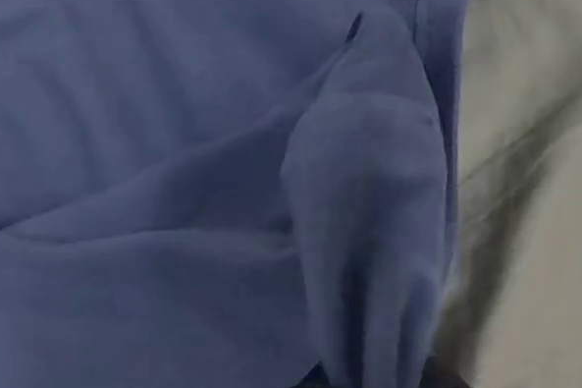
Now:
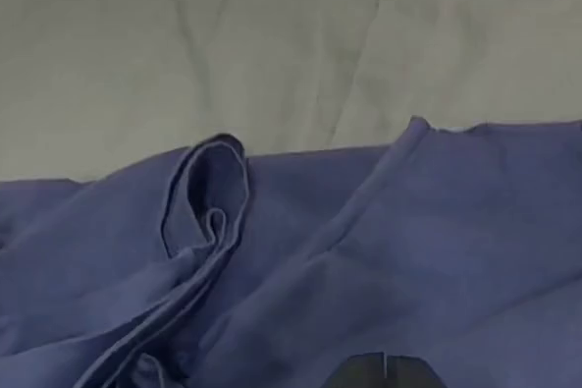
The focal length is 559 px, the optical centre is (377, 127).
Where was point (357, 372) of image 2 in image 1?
on the gripper
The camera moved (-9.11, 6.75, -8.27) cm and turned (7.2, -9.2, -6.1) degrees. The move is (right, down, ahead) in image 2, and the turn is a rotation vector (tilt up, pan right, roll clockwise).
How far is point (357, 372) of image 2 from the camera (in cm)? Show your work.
Same point in image 1: it moves with the camera, so can't triangulate
Depth by eye ≈ 9.6 cm
